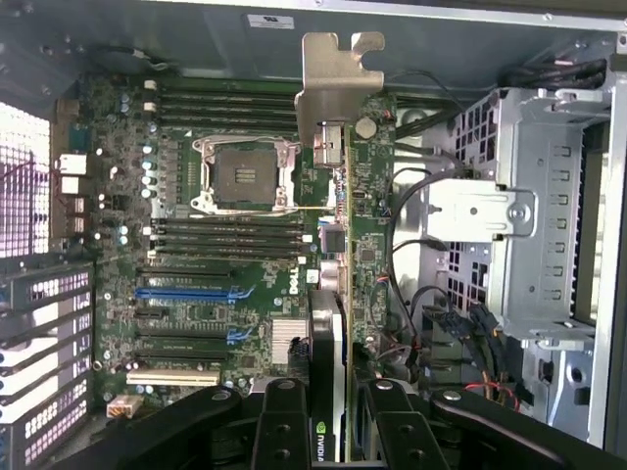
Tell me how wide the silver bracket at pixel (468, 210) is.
roughly 49 millimeters
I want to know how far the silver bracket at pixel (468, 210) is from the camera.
roughly 300 millimeters
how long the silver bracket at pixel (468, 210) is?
roughly 84 millimeters
